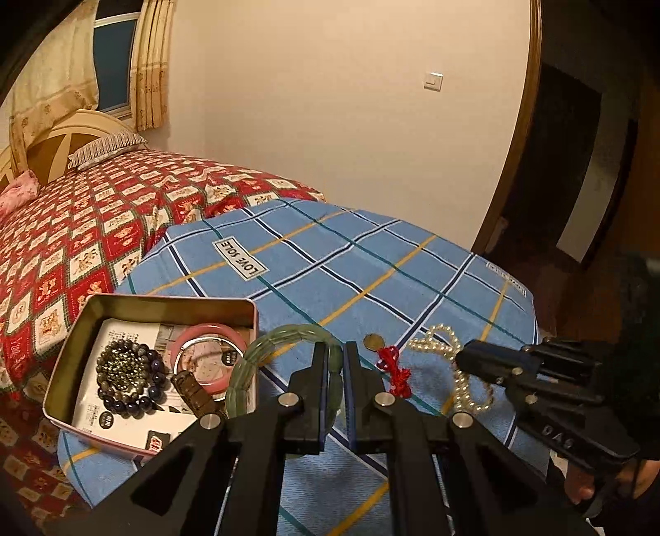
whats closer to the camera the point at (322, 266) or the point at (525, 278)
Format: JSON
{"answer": "point at (322, 266)"}
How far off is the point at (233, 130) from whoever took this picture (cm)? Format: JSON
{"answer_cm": 168.3}
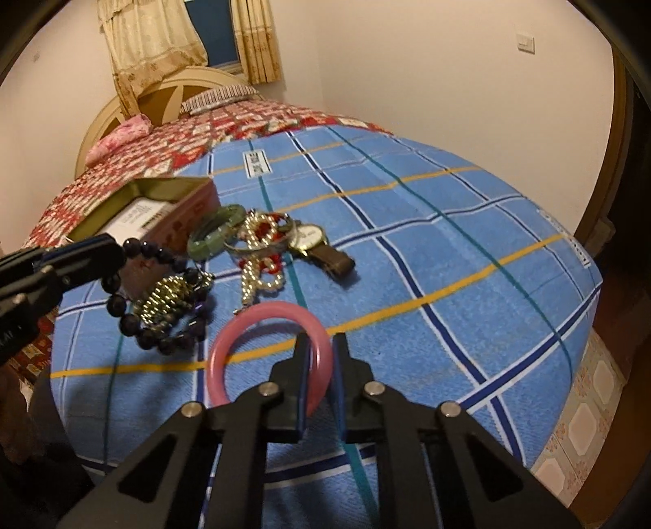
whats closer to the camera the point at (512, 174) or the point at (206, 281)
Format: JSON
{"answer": "point at (206, 281)"}
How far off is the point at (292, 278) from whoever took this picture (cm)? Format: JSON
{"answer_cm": 19.0}
